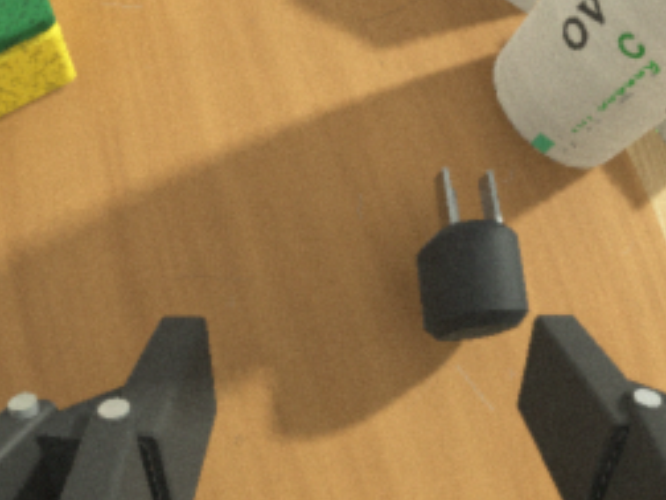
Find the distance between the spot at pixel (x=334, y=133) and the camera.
~6.1 inches

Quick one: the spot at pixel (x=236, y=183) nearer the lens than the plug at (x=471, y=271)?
Nope

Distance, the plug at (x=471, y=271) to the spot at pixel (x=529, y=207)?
~2.2 inches

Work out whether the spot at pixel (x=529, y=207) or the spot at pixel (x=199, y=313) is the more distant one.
The spot at pixel (x=529, y=207)

